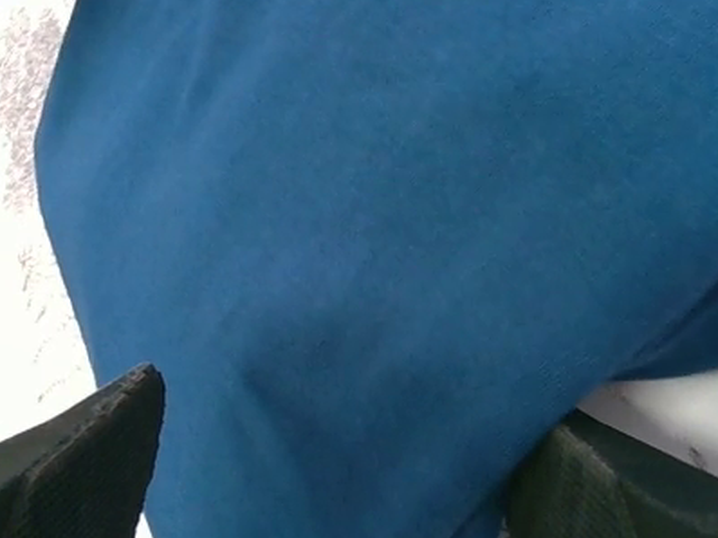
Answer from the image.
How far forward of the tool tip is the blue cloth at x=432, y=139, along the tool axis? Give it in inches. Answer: approximately 1.1 inches
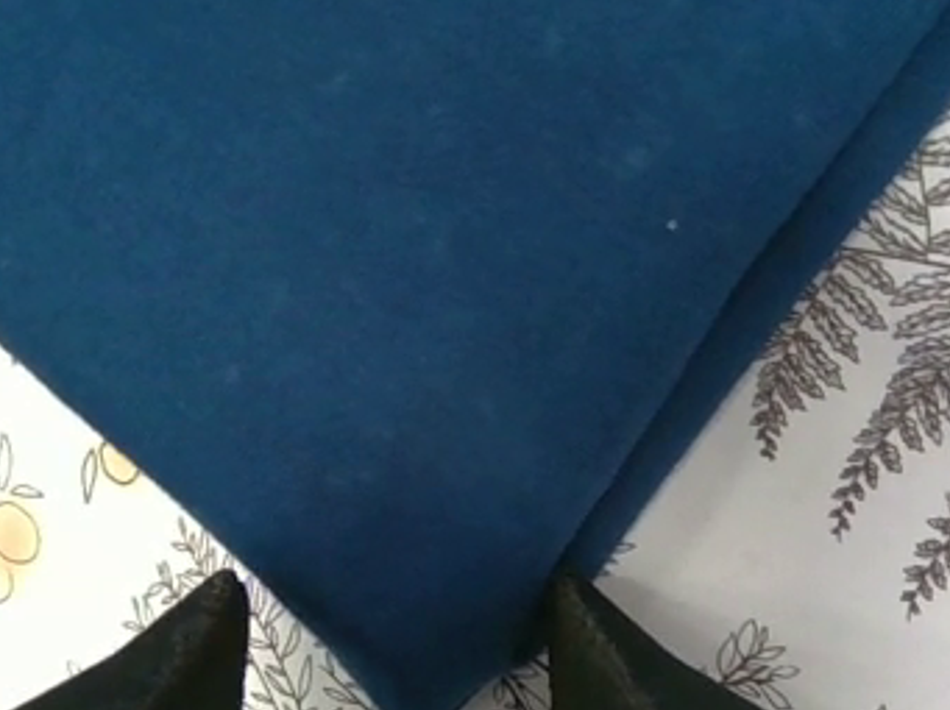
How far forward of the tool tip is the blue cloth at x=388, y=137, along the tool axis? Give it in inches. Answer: approximately 2.1 inches
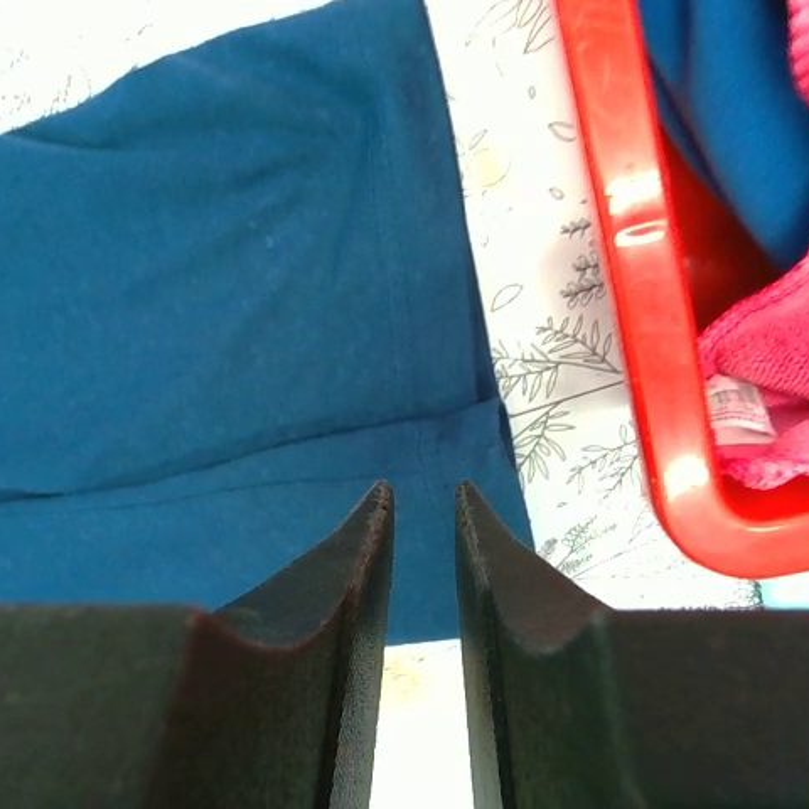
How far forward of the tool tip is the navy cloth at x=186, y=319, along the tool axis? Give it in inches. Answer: approximately 3.1 inches
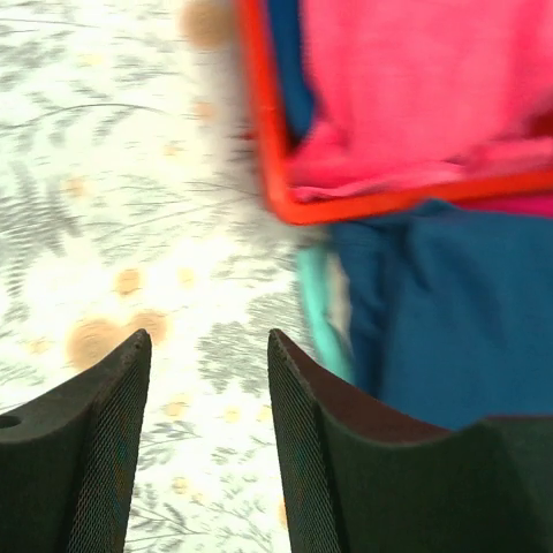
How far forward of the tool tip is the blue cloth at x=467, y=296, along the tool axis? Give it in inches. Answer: approximately 3.8 inches
